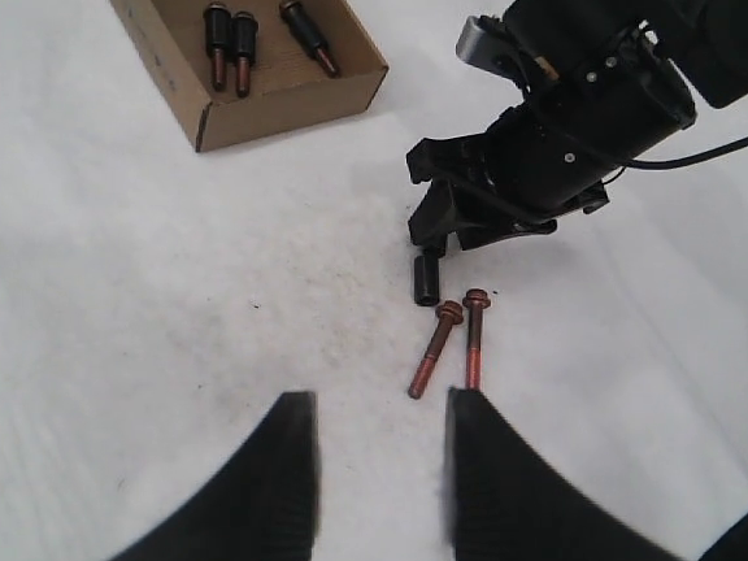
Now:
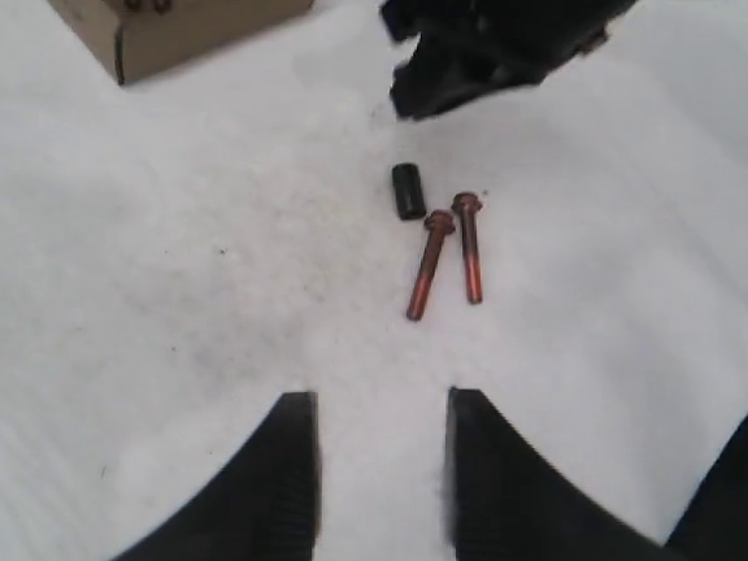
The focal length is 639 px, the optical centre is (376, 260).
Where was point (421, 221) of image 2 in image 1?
[434, 308]
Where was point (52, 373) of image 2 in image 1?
[93, 389]
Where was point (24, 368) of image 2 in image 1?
[70, 380]
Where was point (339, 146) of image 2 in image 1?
[372, 231]
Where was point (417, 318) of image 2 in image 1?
[417, 396]
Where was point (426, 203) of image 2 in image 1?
[441, 293]
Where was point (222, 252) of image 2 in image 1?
[256, 307]
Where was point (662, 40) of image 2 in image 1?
[672, 185]
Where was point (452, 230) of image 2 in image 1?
[460, 321]
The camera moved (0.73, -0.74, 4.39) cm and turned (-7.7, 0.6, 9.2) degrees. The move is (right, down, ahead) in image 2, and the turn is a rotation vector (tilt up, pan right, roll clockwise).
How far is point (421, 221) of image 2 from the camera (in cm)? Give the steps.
In image 1: (434, 308)
Lens distortion: small
With the camera's turn undone = (434, 308) rotated by (7.7, -0.6, -9.2) degrees = (427, 213)
Disparity in y = 213 - 221 = -8 px, too small to triangulate
Depth ≈ 40.6 cm
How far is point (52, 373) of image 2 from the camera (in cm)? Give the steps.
In image 1: (93, 389)
Lens distortion: small
With the camera's turn undone = (93, 389) rotated by (7.7, -0.6, -9.2) degrees = (108, 345)
Disparity in x = 108 - 52 = 56 px
Pixels from centre = 108 - 376 = -268 px
Depth = (focal length × move right - pixels from centre × move ahead) / disparity = (639 × 0.73 - (-268) × 4.39) / 56 = (466.47 - (-1176.52)) / 56 = 1642.99 / 56 = 29.3 cm
